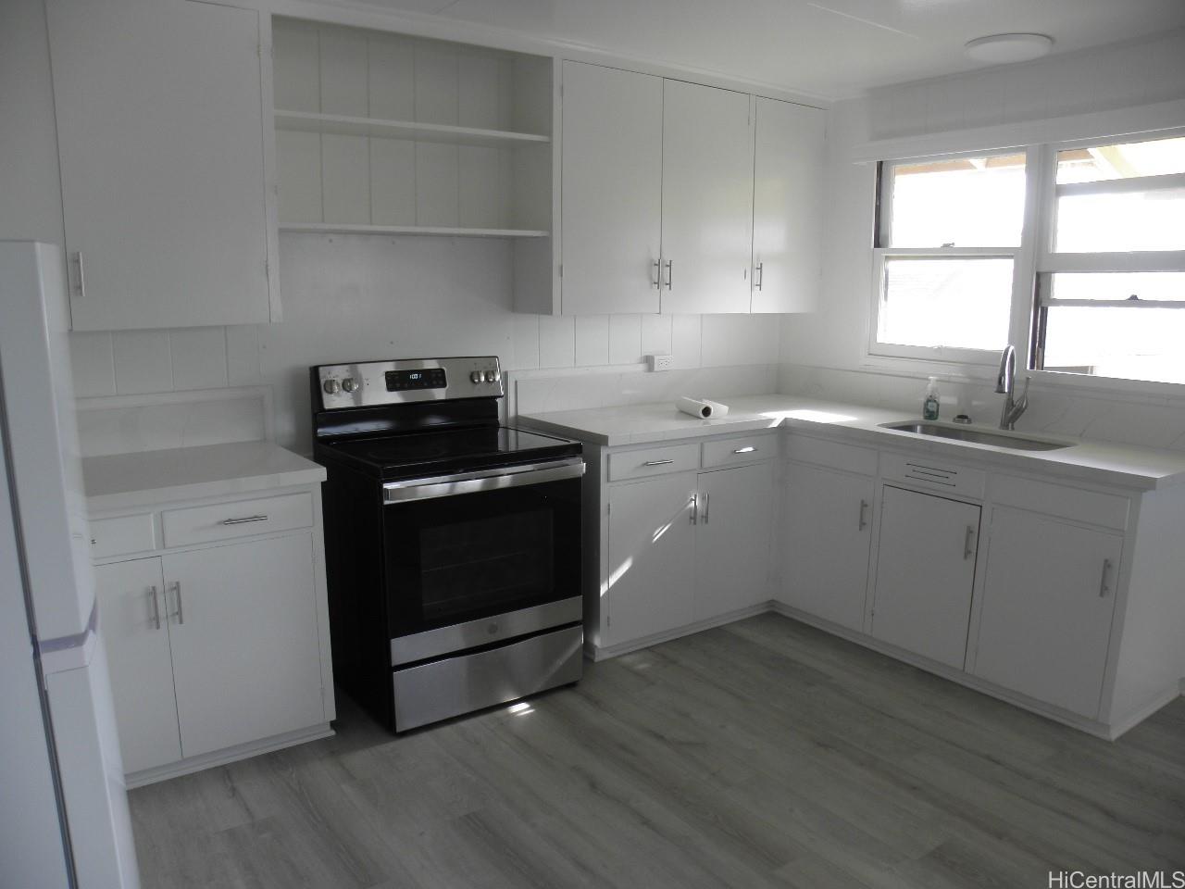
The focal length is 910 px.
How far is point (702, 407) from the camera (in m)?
3.656
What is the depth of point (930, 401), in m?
3.754
